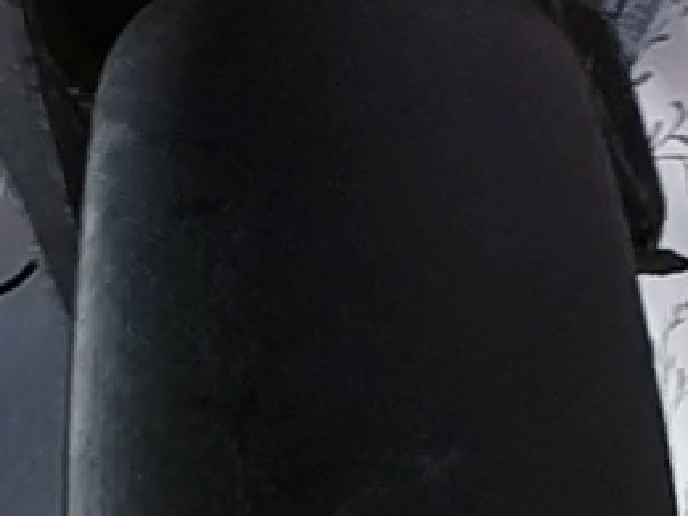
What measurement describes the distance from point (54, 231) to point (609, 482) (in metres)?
0.081

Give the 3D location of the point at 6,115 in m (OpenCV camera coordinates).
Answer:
(-0.048, -0.021, 0.123)

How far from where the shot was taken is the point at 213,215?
0.090 m

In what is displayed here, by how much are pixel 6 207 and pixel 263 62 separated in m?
0.619

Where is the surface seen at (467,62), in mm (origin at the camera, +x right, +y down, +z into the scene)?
(13, -21, 96)

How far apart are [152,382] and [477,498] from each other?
0.107ft

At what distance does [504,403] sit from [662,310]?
15.2 centimetres

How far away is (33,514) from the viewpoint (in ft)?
1.374

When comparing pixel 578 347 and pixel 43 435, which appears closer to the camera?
pixel 578 347

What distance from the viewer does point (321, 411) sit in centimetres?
7.9

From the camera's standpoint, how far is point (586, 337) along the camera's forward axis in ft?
0.279

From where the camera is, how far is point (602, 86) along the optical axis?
0.112 meters

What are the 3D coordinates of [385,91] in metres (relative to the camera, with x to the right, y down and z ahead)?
(0.004, -0.017, 0.092)

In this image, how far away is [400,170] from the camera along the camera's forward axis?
0.294 ft

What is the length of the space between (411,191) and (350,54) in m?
0.017

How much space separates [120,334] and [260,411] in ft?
0.059

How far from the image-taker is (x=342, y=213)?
3.46 inches

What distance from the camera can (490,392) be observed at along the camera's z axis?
0.080m

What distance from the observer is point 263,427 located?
7.9 centimetres

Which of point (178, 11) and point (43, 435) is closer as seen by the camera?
point (178, 11)
